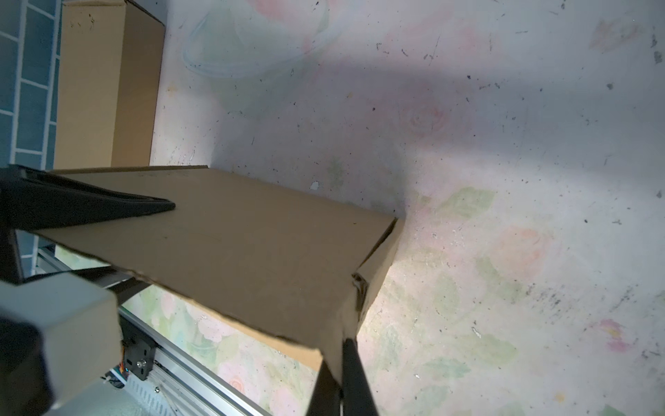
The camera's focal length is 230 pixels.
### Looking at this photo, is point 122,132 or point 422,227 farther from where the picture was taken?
point 122,132

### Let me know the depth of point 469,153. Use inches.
9.2

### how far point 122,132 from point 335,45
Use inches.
13.1

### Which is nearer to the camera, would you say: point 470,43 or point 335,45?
point 470,43

